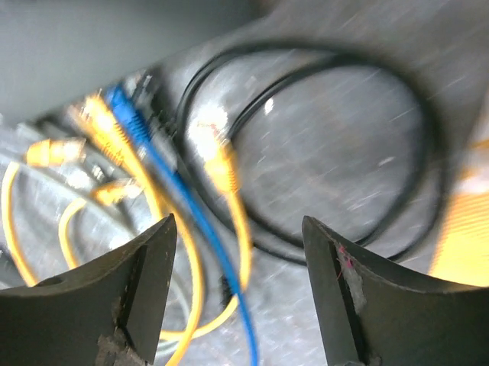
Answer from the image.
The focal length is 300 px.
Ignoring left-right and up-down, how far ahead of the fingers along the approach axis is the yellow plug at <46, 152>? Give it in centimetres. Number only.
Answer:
4.9
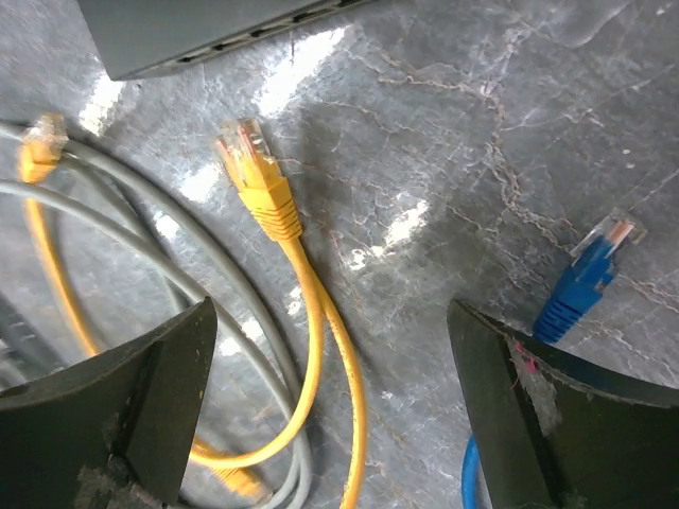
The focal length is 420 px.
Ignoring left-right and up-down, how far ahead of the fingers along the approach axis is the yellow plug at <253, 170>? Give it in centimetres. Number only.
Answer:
3.7
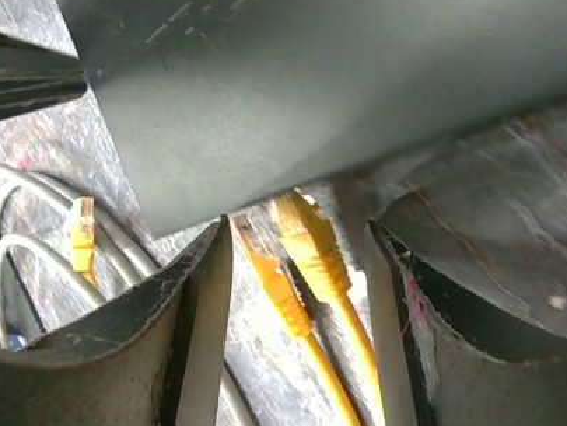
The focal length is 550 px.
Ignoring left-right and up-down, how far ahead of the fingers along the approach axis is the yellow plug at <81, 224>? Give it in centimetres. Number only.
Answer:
4.5
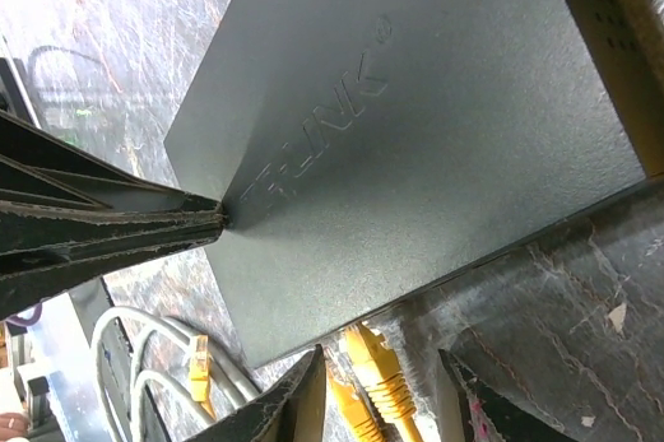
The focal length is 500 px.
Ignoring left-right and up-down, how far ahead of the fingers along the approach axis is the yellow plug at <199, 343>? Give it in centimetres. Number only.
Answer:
5.6
